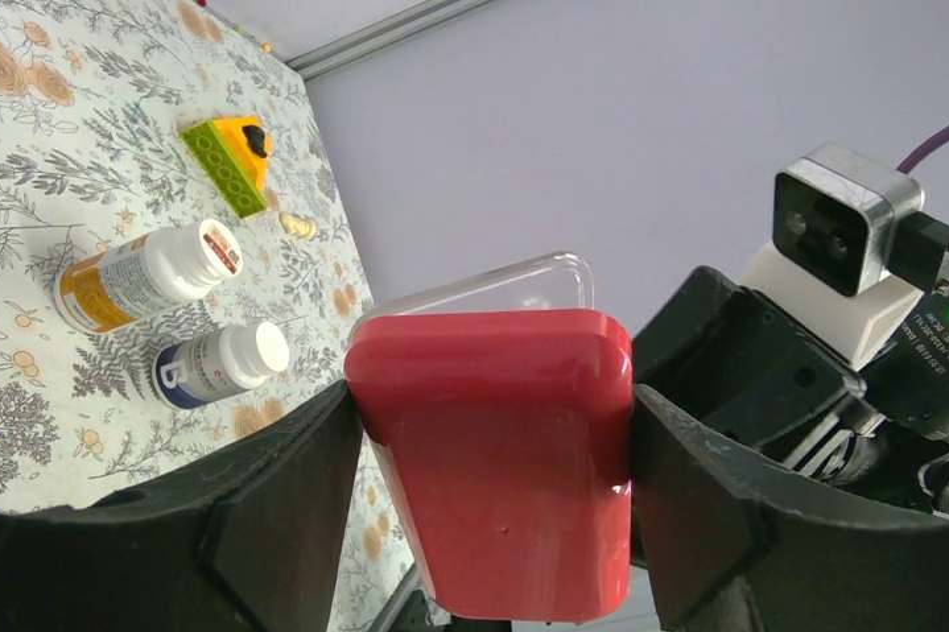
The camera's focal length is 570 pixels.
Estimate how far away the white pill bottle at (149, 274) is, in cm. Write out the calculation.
Actual size ≈ 11.7 cm
Edges: (57, 308), (237, 243)
Size in the image = sqrt((237 - 57)^2 + (308 - 243)^2) = 191 px
Depth = focal length * actual size / size in the image = 570 * 11.7 / 191 = 34.9 cm
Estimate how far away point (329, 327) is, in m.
0.697
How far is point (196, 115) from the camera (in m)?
0.564
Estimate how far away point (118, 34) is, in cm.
48.9
